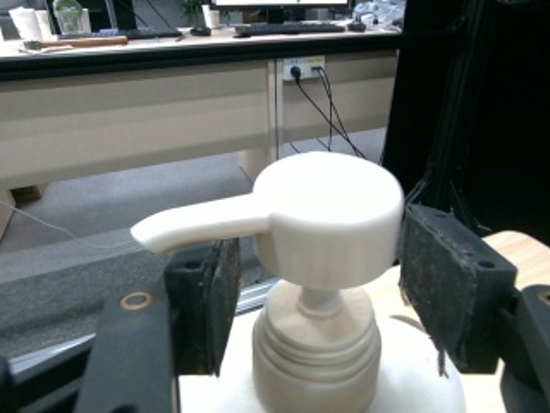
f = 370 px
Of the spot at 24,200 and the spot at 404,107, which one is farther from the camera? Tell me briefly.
the spot at 24,200
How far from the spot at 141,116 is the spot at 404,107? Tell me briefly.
They're about 88 cm apart.
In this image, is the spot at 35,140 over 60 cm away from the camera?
Yes.
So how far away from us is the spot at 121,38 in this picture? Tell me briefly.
Approximately 129 cm.
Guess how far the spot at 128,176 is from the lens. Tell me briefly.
The camera is 203 cm from the spot at 128,176.
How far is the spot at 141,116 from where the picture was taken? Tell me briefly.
I'd say 132 cm.
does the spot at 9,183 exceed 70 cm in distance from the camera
Yes.
